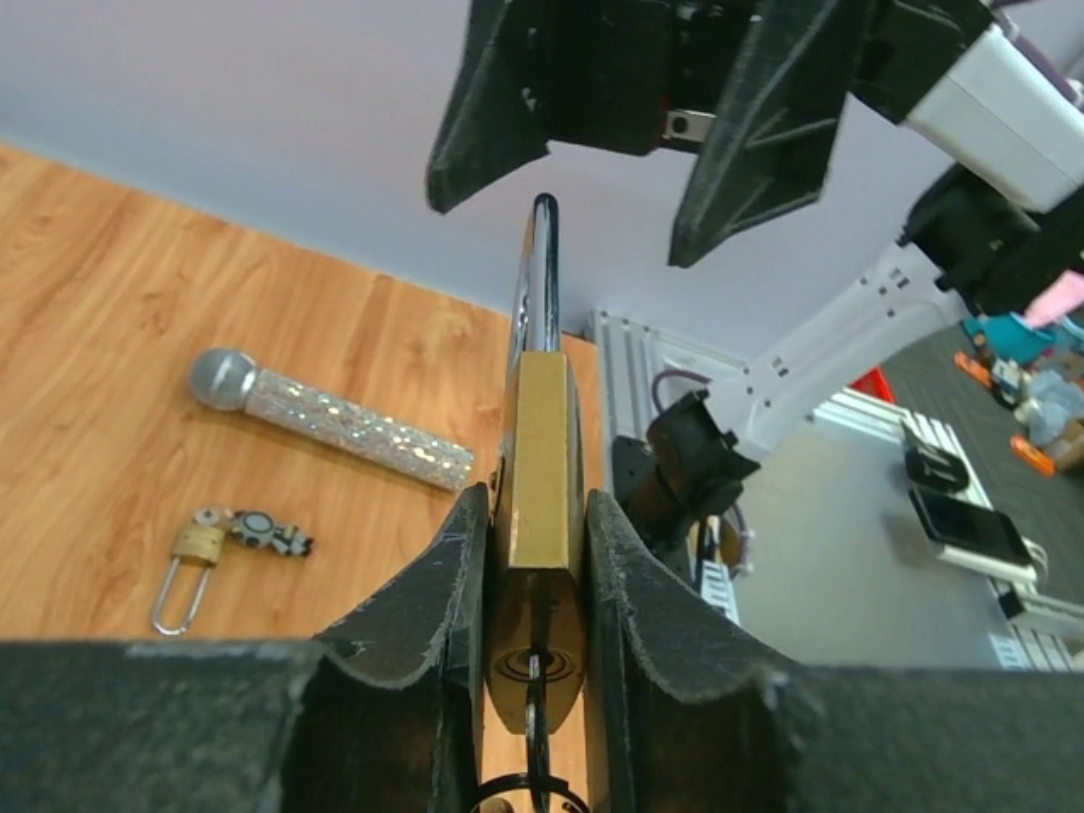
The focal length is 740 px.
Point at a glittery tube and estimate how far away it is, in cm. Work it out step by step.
Position in the image: (286, 403)
Endpoints: (251, 388), (468, 474)
Apparent span = √((468 − 251)² + (474 − 388)²) = 233 px
Physical span ≈ 18.5 cm
Depth = focal length × physical span ÷ apparent span = 740 × 18.5 ÷ 233 = 58.8 cm
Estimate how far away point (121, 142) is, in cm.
76.6
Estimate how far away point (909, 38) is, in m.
0.30
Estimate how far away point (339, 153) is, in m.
0.78
